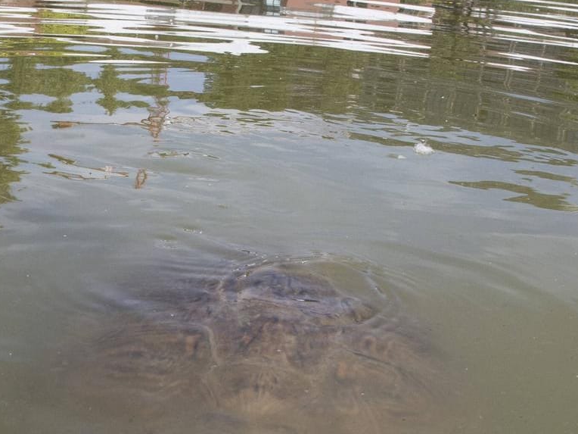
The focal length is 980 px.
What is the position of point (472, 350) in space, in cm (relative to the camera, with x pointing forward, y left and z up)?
(347, -62, -46)

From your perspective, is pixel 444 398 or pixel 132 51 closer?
pixel 444 398

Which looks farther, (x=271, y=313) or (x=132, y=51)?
(x=132, y=51)

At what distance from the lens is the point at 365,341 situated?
331 centimetres

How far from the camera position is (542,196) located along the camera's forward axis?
5.24 m

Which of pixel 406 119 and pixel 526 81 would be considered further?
pixel 526 81

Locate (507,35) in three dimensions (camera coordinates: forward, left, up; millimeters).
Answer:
(11410, -2386, 2008)

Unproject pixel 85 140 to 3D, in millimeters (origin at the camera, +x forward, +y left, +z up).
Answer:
(5449, 1149, 435)

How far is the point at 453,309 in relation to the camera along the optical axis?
3.80 meters

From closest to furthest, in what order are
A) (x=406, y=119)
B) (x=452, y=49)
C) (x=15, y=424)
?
1. (x=15, y=424)
2. (x=406, y=119)
3. (x=452, y=49)

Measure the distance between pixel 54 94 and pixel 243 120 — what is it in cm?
133

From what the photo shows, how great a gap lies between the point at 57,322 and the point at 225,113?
3.30 m

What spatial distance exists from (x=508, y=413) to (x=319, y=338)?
2.03 feet

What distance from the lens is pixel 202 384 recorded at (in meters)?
2.94

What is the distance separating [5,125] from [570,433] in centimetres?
374

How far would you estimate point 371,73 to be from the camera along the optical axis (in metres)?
8.14

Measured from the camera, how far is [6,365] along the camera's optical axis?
2936mm

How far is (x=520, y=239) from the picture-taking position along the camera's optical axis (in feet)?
14.9

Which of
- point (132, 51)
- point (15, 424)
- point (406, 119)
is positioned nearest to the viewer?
point (15, 424)

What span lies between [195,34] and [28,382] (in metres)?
7.05

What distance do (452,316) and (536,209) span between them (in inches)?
57.2

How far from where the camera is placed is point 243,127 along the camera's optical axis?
6071mm

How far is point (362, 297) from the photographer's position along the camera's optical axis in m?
3.71
